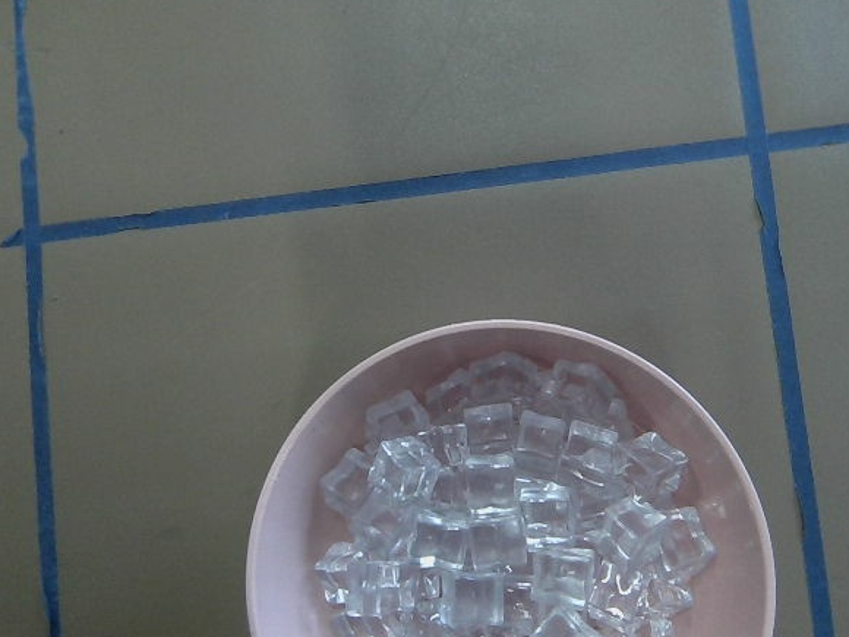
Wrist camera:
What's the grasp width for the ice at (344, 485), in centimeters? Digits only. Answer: 2.0
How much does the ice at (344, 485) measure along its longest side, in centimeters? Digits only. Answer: 2.8
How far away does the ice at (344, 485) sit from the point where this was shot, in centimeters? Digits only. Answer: 31.4
